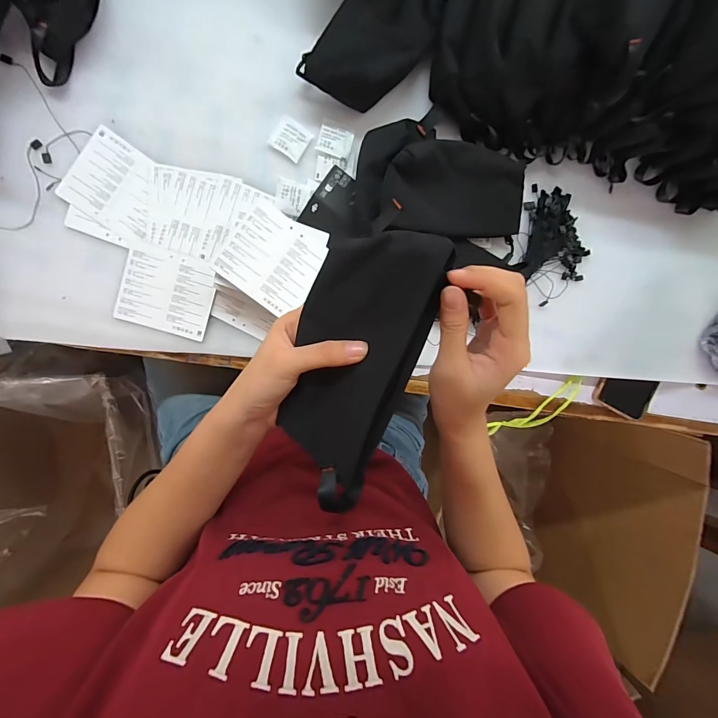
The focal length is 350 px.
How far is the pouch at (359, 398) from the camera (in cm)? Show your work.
Opposite edges: (438, 236), (322, 509)
True size ~ 21.9 cm
Apparent size = sqrt((438 - 322)**2 + (509 - 236)**2) = 297 px
Depth = focal length * true size / apparent size = 350 * 21.9 / 297 = 25.8 cm
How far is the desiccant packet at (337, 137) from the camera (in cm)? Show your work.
Opposite edges: (317, 135), (352, 145)
True size ~ 4.2 cm
Apparent size = sqrt((352 - 317)**2 + (145 - 135)**2) = 36 px
Depth = focal length * true size / apparent size = 350 * 4.2 / 36 = 40.8 cm
